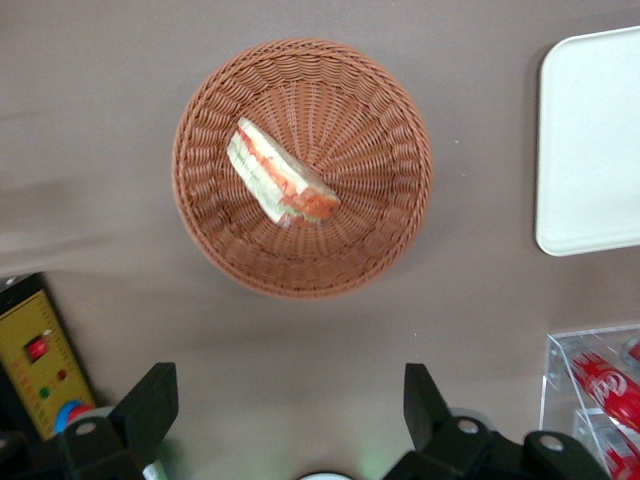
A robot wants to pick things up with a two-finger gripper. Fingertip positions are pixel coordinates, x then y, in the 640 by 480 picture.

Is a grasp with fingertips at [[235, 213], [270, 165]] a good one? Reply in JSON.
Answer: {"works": false, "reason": "slips"}

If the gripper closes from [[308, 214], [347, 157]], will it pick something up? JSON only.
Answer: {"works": false, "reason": "finger_hits_object"}

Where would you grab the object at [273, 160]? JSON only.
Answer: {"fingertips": [[259, 208], [297, 161]]}

